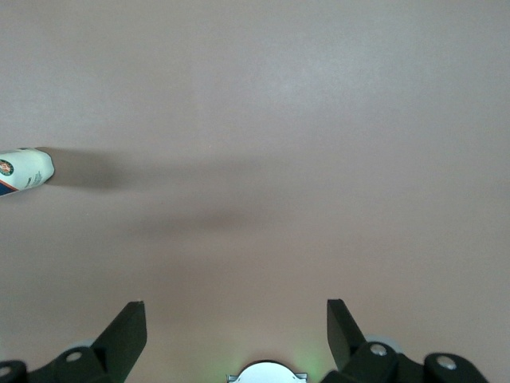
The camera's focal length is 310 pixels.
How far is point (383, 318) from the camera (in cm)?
67.1
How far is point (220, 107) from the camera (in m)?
0.564
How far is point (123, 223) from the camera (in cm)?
63.0
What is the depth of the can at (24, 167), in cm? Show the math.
Actual size ≈ 7.3 cm
Edges: (21, 148), (28, 188)
Size in the image = √((28 − 21)² + (188 − 148)²) = 41 px
Depth = focal length × actual size / size in the image = 310 × 7.3 / 41 = 55.2 cm
